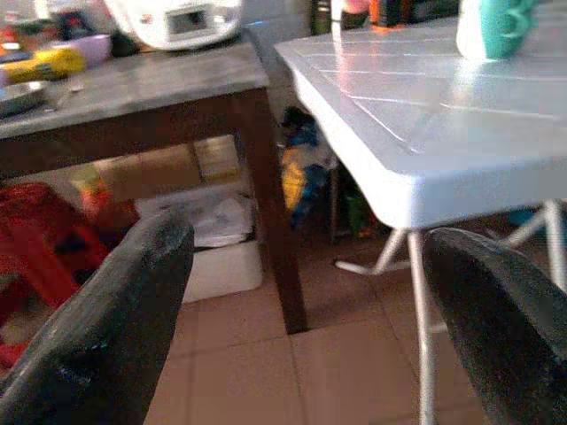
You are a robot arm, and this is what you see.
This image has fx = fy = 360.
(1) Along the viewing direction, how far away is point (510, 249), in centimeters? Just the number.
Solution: 8.0
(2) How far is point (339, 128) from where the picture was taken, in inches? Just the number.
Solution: 13.7
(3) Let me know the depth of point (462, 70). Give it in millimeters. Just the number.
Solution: 417
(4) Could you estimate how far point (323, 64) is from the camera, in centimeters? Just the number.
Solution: 57.0
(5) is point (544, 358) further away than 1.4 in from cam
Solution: yes
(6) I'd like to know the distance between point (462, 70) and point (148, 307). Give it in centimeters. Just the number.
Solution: 45.6
